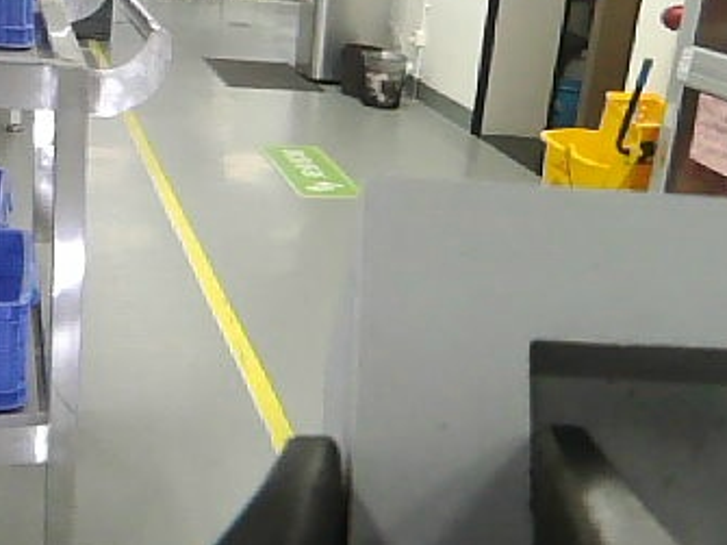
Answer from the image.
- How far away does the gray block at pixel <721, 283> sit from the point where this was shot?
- 12.8 cm.
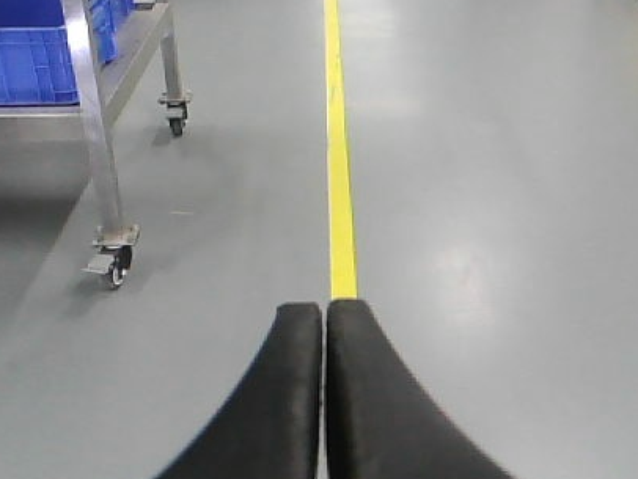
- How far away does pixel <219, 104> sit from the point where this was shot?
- 248.8 cm.
